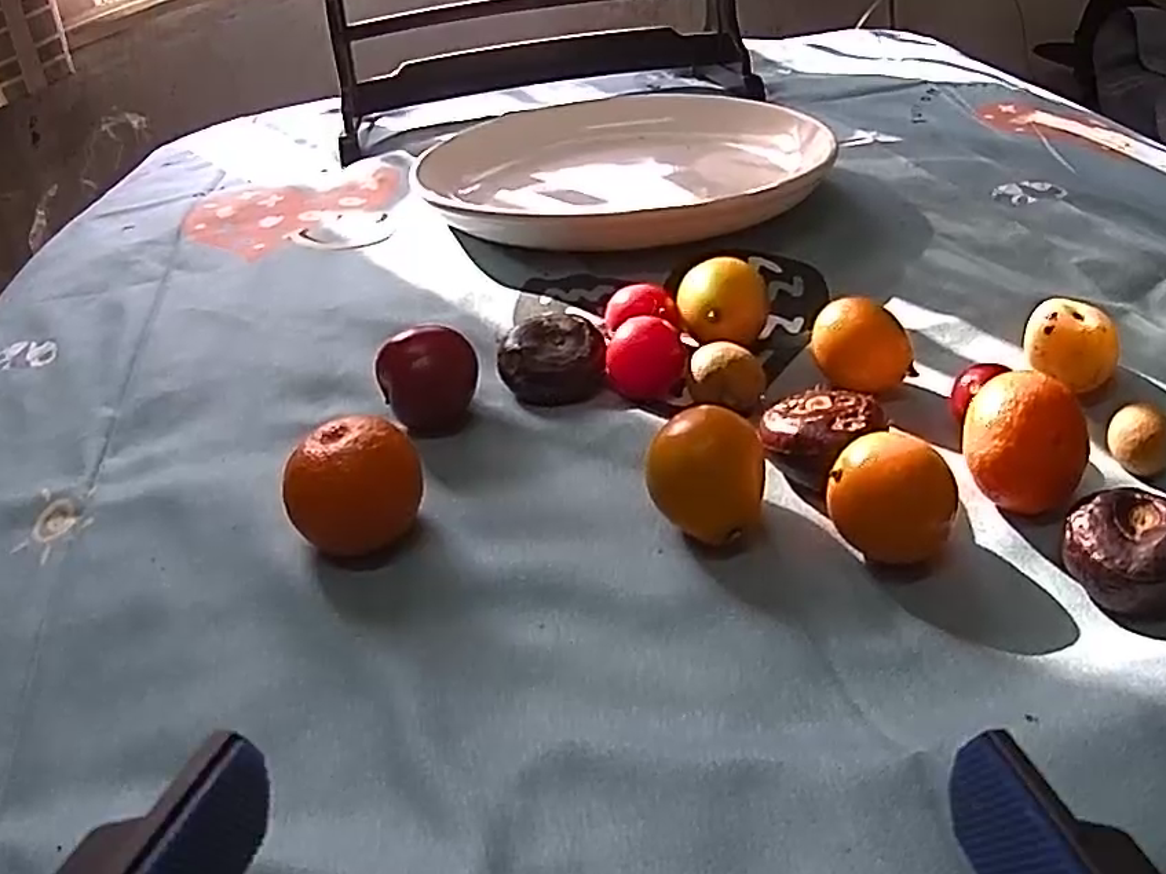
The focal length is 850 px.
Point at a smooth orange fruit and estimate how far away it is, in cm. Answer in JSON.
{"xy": [892, 494], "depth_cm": 22.7}
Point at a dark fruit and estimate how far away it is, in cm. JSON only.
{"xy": [1137, 549], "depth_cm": 20.7}
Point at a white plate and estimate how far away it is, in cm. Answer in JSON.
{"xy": [632, 171], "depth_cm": 51.8}
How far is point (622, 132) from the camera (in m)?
0.567
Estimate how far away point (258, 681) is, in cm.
22.6
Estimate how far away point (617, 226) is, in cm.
39.0
